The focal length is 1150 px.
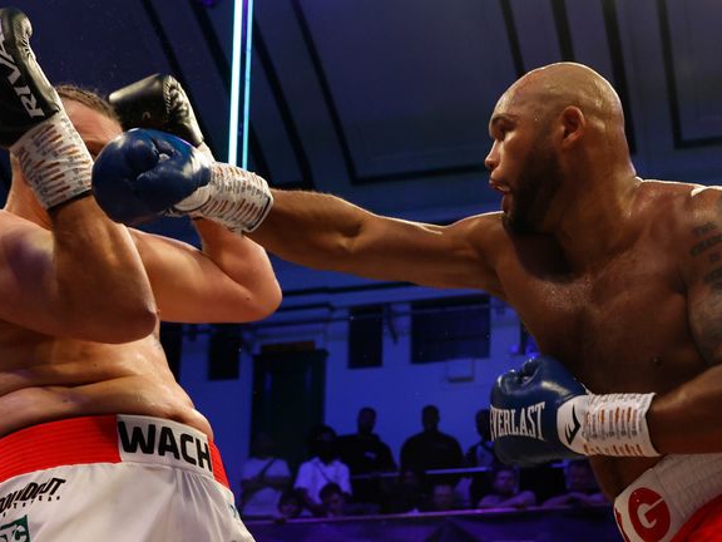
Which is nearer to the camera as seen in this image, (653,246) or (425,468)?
(653,246)

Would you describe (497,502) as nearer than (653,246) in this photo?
No

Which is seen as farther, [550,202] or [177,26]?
[177,26]

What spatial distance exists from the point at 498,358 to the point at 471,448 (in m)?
1.25

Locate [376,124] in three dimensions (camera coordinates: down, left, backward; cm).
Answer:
(-101, -11, -794)

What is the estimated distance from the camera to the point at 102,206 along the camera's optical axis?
1.80 m

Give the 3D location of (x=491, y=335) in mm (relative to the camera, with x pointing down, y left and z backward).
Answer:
(431, -874, -7637)

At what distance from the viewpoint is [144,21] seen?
7.43 metres

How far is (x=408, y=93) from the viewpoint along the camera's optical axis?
25.1 ft

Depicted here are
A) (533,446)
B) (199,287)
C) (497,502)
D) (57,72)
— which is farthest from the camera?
(57,72)

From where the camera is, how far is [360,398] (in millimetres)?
7861

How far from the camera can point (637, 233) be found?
2.05m

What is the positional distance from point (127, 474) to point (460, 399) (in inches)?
228

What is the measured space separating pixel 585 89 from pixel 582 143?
0.11m

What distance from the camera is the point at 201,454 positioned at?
205cm

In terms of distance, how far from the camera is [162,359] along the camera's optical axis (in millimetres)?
2174

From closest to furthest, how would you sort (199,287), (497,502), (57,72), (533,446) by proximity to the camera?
(533,446) → (199,287) → (497,502) → (57,72)

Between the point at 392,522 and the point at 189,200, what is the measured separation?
328 cm

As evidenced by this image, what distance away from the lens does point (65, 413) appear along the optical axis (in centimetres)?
194

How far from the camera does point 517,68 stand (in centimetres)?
730

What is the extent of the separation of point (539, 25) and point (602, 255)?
531 cm

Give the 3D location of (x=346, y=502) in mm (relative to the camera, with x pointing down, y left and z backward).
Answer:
(1240, 77, -6163)

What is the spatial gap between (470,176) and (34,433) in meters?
6.20
